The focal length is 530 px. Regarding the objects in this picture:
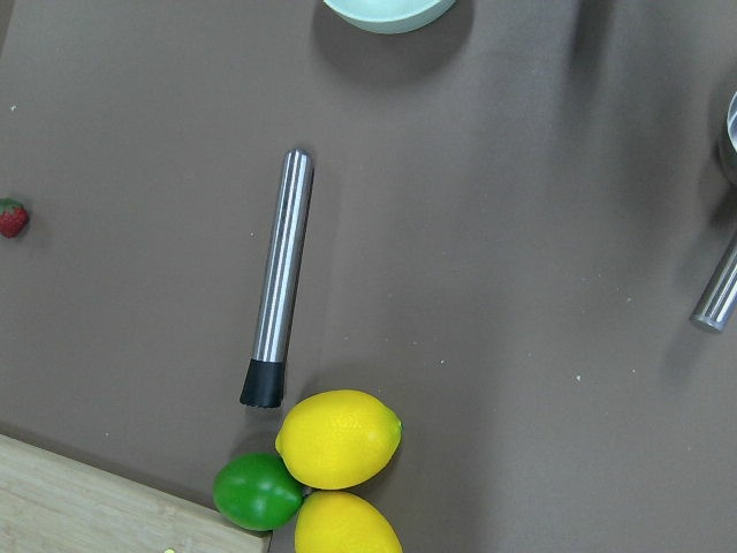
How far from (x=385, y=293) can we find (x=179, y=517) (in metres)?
0.245

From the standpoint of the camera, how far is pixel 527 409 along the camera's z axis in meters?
0.388

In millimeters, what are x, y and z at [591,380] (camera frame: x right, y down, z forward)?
(158, 76, 380)

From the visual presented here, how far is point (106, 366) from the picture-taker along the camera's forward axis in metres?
0.472

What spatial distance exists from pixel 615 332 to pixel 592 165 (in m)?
0.123

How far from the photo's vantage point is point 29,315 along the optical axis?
0.496m

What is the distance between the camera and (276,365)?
1.365 ft

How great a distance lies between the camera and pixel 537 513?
0.381m

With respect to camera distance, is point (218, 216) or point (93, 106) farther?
point (93, 106)

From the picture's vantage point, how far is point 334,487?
37.0cm

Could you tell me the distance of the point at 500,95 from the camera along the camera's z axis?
413mm

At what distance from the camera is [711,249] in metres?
0.369

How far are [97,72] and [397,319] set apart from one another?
37.1 cm

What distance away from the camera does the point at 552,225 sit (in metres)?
0.395

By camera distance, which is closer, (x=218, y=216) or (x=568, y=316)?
(x=568, y=316)

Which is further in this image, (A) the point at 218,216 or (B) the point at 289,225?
(A) the point at 218,216

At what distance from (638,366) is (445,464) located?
6.12 inches

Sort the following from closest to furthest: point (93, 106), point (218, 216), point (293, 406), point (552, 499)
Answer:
point (552, 499)
point (293, 406)
point (218, 216)
point (93, 106)

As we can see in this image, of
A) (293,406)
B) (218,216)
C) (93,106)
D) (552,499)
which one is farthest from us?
(93,106)

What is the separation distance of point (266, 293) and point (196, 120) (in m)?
0.176

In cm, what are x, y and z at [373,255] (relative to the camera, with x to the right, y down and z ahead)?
(0.3, -1.6, 42.5)

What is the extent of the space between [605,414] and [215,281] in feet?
1.054

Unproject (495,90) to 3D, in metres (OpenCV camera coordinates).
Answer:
(0.098, -0.143, 0.414)
